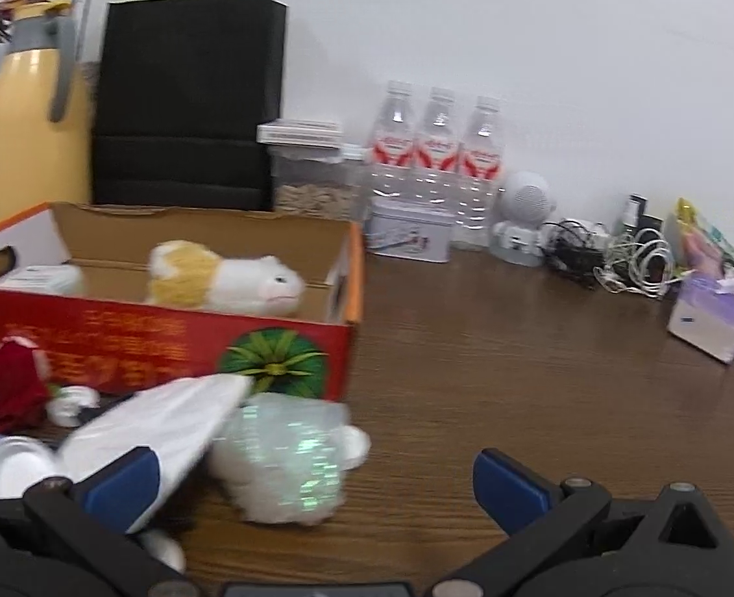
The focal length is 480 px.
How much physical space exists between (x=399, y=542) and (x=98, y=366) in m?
0.194

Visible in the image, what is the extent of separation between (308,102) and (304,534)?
0.623 m

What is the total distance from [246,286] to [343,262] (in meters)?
0.096

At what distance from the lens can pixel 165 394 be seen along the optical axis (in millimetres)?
217

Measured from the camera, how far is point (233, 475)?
0.186 meters

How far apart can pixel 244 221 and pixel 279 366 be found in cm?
23.9

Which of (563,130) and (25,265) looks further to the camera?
(563,130)

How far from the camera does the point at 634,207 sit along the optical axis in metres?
0.687

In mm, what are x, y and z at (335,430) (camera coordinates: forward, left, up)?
(199, 13, -56)

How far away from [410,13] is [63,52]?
474 mm

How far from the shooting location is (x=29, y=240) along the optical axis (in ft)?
1.280

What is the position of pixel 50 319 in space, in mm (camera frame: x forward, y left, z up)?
(235, 181, -9)

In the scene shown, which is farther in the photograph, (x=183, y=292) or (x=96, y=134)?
(x=96, y=134)

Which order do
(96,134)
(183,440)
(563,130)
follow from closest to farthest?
(183,440) → (96,134) → (563,130)

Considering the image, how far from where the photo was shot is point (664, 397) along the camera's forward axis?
1.216ft

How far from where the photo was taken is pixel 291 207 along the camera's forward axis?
60.3 cm

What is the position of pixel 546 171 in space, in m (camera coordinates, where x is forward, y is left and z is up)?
(0.706, -0.284, 0.202)

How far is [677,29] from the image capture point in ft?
1.969

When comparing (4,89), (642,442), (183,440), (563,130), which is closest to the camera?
(183,440)

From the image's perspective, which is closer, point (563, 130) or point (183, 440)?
point (183, 440)

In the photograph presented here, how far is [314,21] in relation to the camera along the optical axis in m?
0.628

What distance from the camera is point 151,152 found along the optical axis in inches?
23.27

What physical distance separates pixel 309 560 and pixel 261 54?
55.9cm
